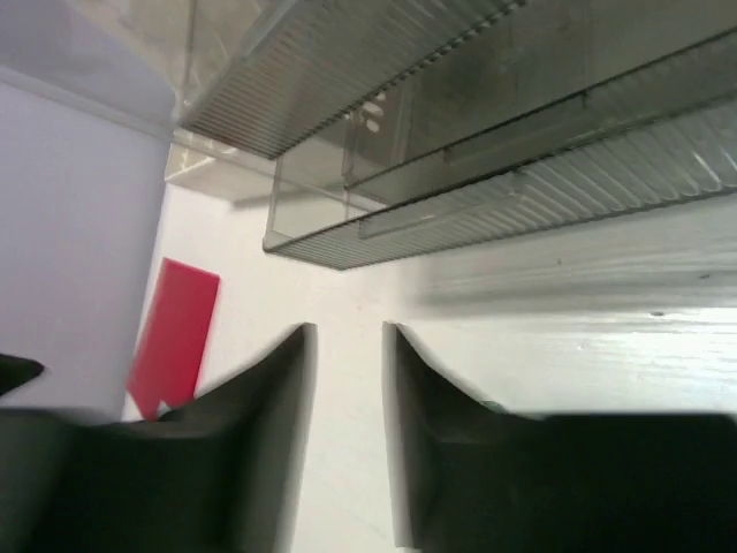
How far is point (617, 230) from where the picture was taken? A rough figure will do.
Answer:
About 8 inches.
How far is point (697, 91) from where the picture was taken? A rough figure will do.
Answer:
About 5 inches.
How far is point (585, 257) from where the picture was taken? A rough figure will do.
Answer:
About 8 inches.
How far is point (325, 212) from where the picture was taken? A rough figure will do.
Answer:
About 10 inches.
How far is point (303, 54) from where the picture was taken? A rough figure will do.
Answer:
About 6 inches.
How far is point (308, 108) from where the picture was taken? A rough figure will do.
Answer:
About 7 inches.
